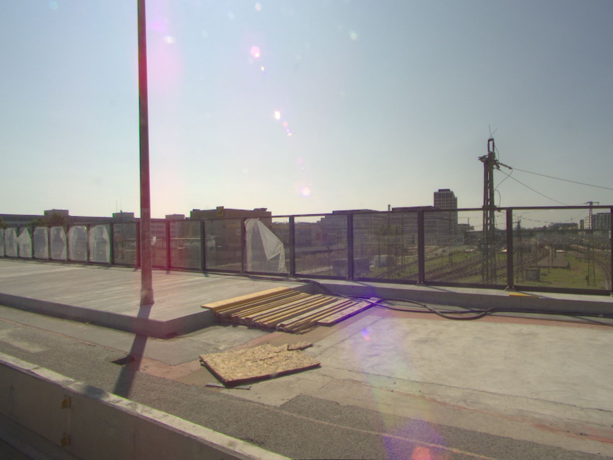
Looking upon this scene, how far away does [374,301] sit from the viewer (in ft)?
28.0

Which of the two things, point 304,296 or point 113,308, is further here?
point 304,296

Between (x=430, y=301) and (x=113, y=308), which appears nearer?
(x=113, y=308)

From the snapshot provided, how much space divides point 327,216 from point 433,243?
3.13 meters

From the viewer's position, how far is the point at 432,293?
27.4 ft

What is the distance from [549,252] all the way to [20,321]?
1109 centimetres

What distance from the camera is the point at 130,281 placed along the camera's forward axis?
11.5 m

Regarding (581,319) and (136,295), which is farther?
(136,295)

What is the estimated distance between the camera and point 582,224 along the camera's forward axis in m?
7.66

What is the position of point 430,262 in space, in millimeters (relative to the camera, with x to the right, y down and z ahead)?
(3079, 761, 9102)

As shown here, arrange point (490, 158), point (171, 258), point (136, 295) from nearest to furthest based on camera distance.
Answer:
1. point (136, 295)
2. point (171, 258)
3. point (490, 158)

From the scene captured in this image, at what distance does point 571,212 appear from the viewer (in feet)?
25.5

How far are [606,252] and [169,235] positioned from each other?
13707mm

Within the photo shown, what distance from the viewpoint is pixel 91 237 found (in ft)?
59.5

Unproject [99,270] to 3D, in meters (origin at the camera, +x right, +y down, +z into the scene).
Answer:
(-7.94, 1.49, 15.04)

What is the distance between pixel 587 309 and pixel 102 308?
957cm

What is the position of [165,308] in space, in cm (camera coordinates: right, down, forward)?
(-272, 146, 745)

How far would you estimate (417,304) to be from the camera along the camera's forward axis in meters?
8.31

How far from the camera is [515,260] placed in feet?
27.0

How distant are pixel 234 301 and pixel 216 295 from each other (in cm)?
99

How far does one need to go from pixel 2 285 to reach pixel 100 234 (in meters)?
6.54

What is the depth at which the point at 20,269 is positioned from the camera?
15856 millimetres

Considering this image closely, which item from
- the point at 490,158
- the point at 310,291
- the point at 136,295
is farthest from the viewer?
the point at 490,158
